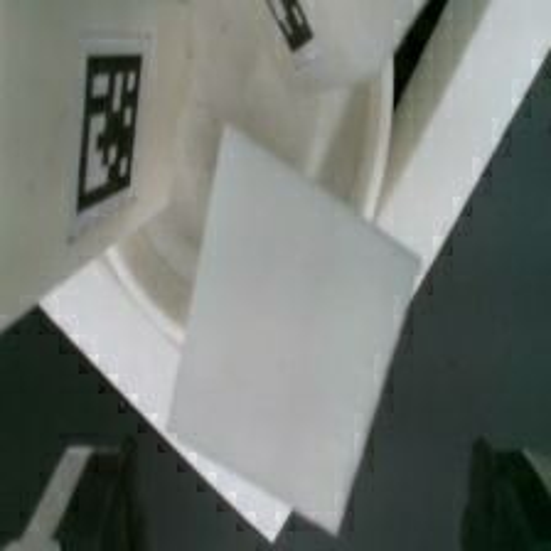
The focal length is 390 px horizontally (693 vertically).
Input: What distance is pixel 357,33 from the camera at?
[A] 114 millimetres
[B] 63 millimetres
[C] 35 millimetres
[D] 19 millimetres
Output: [B]
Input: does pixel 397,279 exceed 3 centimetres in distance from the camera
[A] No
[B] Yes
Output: [B]
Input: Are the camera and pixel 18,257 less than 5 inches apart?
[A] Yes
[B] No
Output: [A]
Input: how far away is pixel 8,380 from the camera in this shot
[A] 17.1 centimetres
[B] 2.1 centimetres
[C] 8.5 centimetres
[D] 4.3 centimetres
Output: [A]
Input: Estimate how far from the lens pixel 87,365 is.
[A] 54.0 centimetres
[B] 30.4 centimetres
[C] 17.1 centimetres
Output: [C]
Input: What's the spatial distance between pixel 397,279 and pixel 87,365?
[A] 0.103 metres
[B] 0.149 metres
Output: [B]
